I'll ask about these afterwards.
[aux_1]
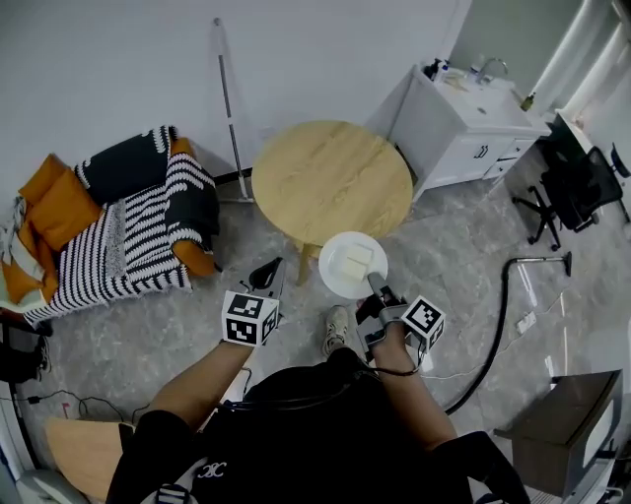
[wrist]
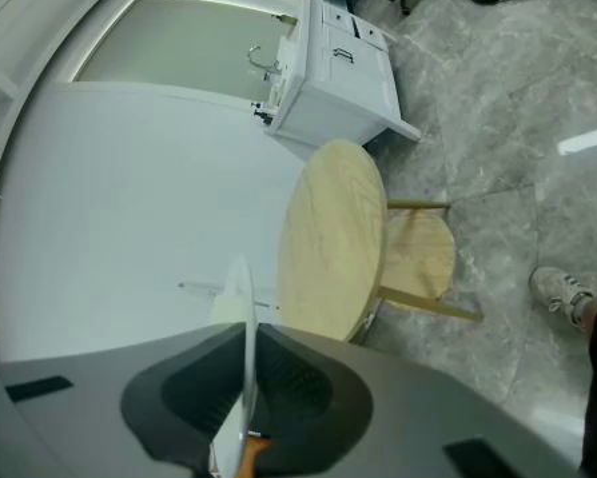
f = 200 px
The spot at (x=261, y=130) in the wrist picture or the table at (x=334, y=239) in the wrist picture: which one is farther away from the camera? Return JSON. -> {"result": "spot at (x=261, y=130) in the wrist picture"}
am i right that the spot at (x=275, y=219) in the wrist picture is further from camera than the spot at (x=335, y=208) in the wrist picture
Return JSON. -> {"result": true}
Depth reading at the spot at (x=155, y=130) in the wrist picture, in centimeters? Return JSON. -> {"result_cm": 92.0}
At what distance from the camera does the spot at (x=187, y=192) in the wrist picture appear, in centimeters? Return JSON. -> {"result_cm": 100.0}
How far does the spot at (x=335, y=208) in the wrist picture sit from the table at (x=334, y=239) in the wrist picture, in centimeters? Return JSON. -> {"result_cm": 7.1}
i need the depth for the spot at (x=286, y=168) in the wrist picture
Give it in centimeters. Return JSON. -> {"result_cm": 121.6}
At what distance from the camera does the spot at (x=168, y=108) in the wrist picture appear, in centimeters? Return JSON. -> {"result_cm": 94.5}
